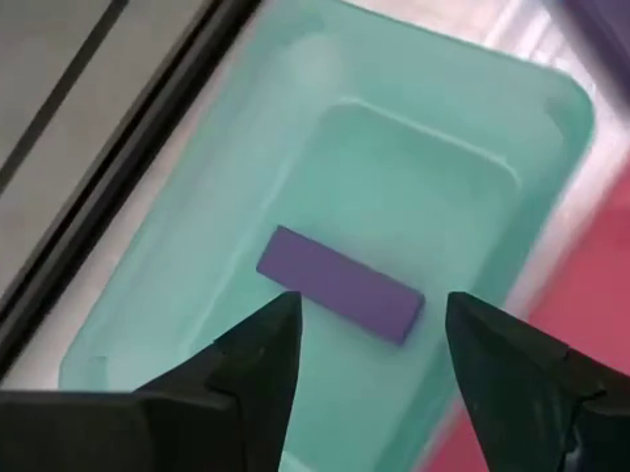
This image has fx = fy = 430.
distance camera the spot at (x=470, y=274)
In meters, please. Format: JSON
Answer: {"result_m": 0.193}
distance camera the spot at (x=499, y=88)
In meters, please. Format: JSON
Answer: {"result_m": 0.155}
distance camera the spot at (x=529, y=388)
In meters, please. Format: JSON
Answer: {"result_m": 0.067}
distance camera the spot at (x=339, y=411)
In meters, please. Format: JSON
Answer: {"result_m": 0.197}
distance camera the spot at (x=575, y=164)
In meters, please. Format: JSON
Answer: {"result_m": 0.131}
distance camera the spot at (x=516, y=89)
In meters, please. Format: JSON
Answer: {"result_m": 0.150}
